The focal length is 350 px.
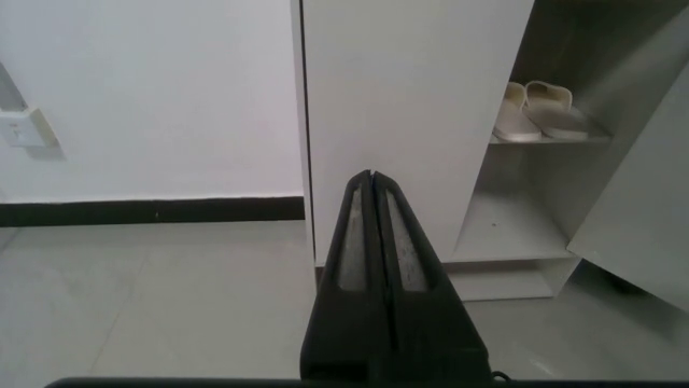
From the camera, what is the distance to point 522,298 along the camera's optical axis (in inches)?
33.07

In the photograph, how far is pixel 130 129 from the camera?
0.81 metres

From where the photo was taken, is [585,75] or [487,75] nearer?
[487,75]

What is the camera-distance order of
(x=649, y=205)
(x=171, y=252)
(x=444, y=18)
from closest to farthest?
(x=444, y=18) → (x=649, y=205) → (x=171, y=252)

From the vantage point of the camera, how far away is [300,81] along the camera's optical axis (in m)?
0.45

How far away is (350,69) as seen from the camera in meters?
0.45

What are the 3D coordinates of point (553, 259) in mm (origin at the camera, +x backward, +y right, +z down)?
(-799, 482, 136)

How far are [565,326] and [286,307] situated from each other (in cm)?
63.4

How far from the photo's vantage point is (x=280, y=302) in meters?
0.81

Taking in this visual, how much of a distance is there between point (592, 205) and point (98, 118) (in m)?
1.06

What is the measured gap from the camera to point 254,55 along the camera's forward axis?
0.72 meters

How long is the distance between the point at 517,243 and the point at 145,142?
0.88m

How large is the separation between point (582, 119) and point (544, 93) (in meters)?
0.09

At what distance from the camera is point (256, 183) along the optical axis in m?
0.92

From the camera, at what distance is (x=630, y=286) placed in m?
0.87

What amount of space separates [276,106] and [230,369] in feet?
1.84

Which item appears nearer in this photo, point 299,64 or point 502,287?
point 299,64

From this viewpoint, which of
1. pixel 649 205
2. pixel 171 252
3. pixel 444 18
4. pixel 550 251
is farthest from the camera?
pixel 171 252

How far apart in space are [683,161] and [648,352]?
18.28 inches

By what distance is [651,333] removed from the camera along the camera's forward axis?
0.79 m

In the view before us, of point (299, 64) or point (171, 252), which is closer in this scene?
point (299, 64)

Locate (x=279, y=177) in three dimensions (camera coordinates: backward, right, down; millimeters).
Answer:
(-912, -163, -57)

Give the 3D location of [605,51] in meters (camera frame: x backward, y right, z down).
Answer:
(-0.644, 0.485, -0.273)
